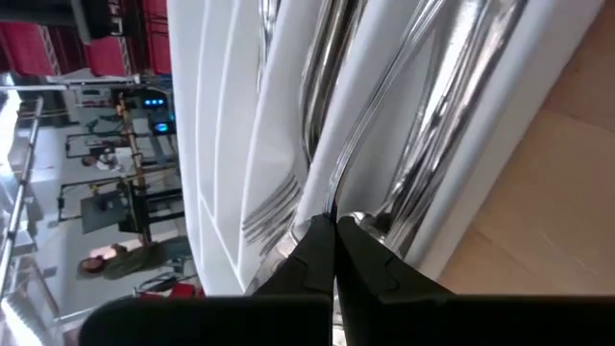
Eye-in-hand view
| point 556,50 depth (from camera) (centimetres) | 7.3 |
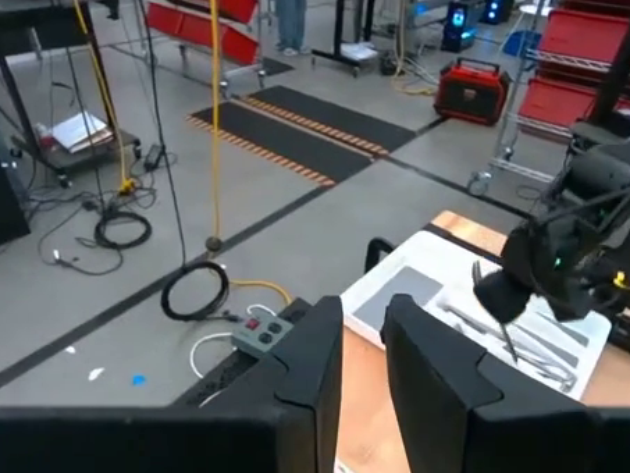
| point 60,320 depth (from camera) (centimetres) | 190.8 |
